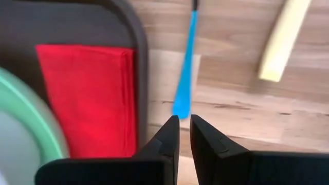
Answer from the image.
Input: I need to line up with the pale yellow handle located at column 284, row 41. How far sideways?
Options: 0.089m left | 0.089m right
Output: 0.089m right
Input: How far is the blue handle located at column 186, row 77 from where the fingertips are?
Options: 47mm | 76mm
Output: 76mm
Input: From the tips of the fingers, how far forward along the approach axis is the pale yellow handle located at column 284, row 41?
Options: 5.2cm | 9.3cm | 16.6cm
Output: 5.2cm
